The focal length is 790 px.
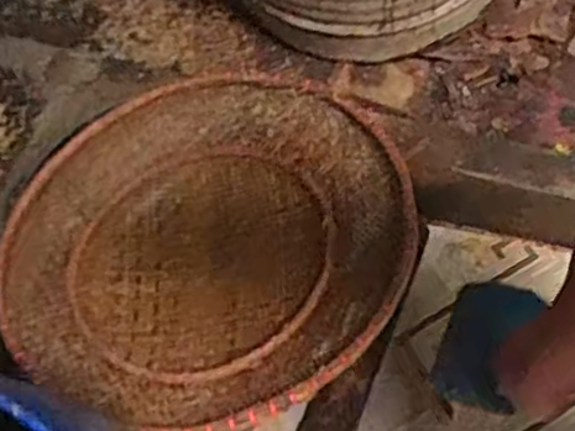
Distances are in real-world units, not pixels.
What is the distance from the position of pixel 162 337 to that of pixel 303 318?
211mm

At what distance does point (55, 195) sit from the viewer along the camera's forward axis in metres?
1.184

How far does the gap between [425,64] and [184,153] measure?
1.526 ft

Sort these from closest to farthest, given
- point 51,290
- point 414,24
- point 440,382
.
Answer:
point 440,382 < point 51,290 < point 414,24

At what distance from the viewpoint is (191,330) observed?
3.591 feet

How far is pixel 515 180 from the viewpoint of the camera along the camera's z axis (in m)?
1.301

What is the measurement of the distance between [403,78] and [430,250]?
0.310 meters

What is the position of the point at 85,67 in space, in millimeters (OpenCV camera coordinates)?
(-358, -267, 1453)

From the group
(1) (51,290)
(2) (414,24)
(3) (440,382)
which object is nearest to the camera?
(3) (440,382)

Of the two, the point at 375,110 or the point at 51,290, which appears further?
the point at 375,110

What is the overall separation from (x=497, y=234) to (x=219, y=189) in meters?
0.522

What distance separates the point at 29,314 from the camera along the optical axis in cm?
108.3

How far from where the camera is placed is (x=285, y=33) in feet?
4.479

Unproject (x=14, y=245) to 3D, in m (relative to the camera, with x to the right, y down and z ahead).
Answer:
(-0.372, 0.040, 1.130)

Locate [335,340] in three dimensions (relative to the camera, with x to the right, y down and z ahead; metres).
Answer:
(0.062, 0.157, 1.006)

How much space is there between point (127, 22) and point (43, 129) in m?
0.265

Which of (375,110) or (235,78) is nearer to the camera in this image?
(235,78)

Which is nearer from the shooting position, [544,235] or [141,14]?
[544,235]

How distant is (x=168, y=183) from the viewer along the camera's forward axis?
1224 mm

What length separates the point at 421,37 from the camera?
1316 mm

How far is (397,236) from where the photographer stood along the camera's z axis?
1072 millimetres

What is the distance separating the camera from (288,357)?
1.028m

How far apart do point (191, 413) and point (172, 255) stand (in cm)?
26.0
